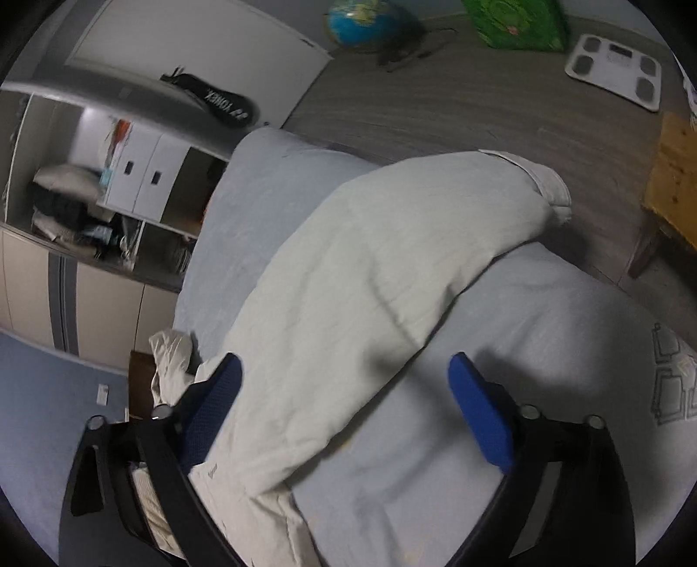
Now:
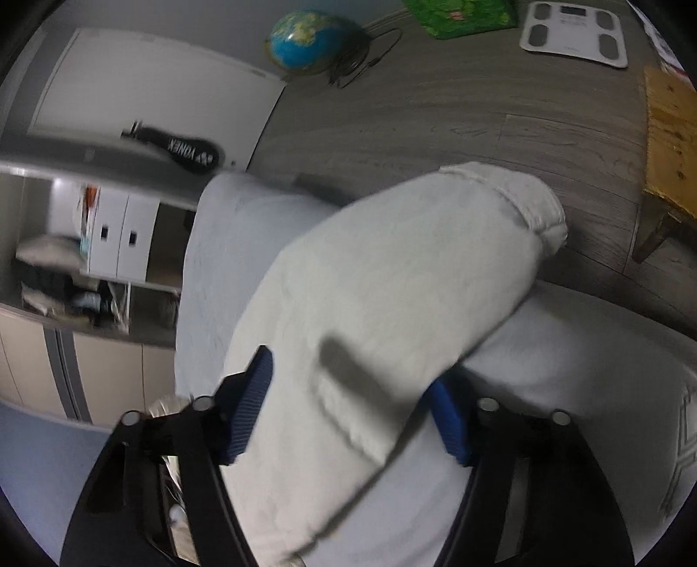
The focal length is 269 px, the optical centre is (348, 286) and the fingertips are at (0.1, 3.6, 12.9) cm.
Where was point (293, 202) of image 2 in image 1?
[341, 156]
